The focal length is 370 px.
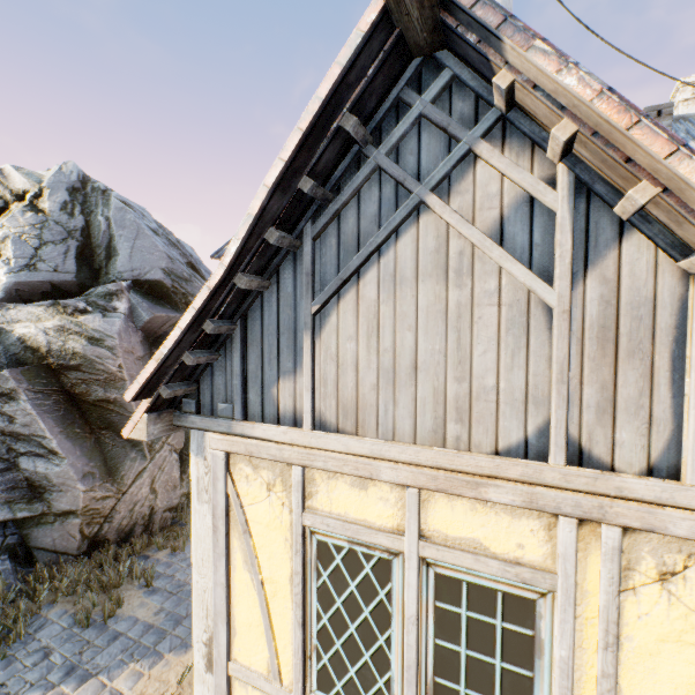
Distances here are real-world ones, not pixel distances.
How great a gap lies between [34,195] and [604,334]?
932 cm

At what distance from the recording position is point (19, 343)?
241 inches

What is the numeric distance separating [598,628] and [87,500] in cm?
671

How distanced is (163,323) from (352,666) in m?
6.67

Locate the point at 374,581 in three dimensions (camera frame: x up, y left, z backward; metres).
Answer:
(-1.60, -0.19, -2.57)

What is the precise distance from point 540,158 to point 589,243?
0.54 metres

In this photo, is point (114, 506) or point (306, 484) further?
point (114, 506)

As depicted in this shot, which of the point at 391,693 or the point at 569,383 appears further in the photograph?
the point at 391,693

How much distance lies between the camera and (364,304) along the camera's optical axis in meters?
2.51

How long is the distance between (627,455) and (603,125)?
1.62 meters

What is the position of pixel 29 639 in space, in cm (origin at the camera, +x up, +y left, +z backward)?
(-360, 393, -467)

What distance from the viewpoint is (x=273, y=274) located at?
2.79 metres

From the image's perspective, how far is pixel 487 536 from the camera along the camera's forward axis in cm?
224

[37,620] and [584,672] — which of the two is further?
[37,620]

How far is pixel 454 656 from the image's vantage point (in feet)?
7.77

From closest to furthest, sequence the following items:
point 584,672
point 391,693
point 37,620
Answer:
1. point 584,672
2. point 391,693
3. point 37,620

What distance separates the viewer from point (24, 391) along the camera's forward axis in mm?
5584

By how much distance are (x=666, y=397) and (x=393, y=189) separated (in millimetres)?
1906

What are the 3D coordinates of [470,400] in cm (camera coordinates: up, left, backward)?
(-32, -75, -226)

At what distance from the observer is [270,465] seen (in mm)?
2887

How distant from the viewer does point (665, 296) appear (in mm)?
1838

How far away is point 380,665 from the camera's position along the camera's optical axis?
8.49ft

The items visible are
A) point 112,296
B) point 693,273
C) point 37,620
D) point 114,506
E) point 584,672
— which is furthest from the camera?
point 112,296
